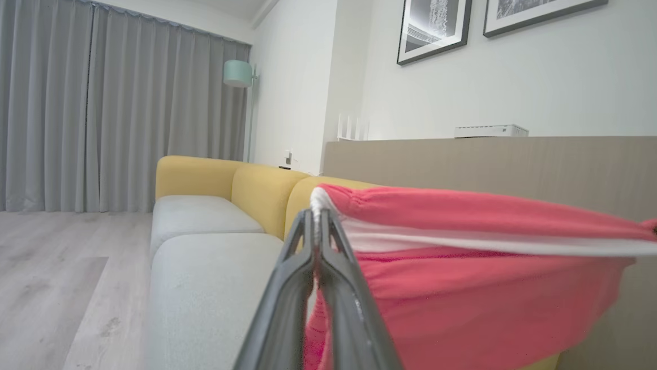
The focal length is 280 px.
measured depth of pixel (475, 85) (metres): 1.24
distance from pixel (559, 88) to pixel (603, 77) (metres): 0.12
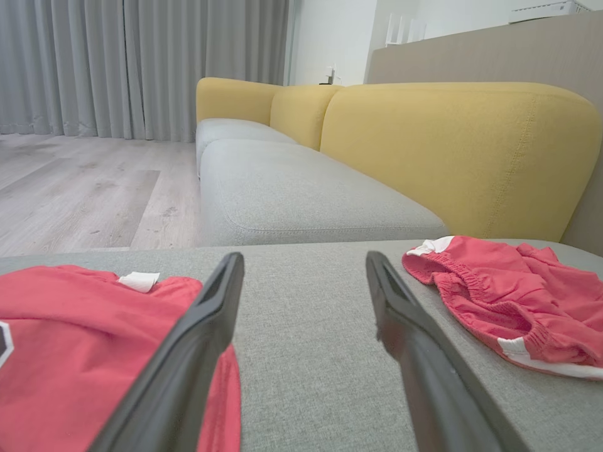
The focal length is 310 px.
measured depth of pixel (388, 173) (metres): 1.06
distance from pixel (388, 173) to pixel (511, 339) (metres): 0.87
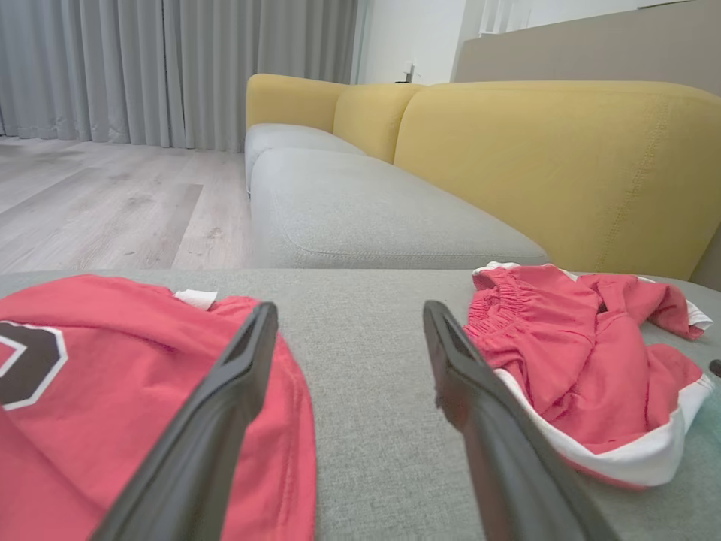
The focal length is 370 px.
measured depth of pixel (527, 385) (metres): 0.23
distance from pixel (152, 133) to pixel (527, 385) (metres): 3.67
